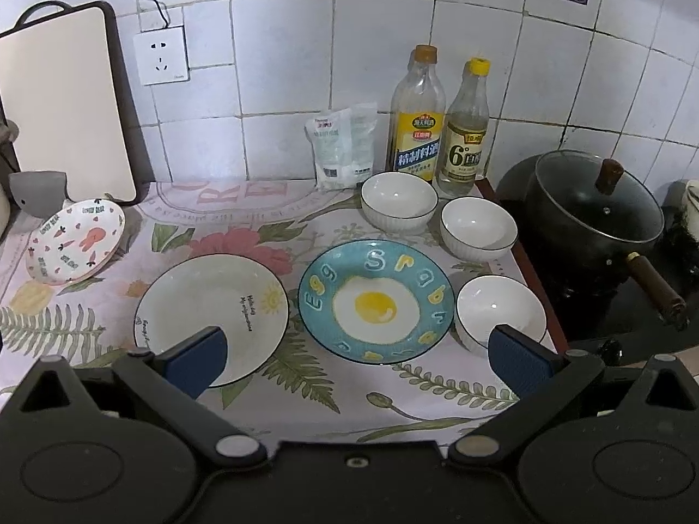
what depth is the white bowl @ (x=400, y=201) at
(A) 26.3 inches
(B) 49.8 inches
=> (A) 26.3 inches
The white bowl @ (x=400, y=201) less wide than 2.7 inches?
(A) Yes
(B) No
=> (B) No
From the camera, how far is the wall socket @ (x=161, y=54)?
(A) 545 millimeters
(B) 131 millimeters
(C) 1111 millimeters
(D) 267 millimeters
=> (A) 545 millimeters
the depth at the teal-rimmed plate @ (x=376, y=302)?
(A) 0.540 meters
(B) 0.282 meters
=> (A) 0.540 meters
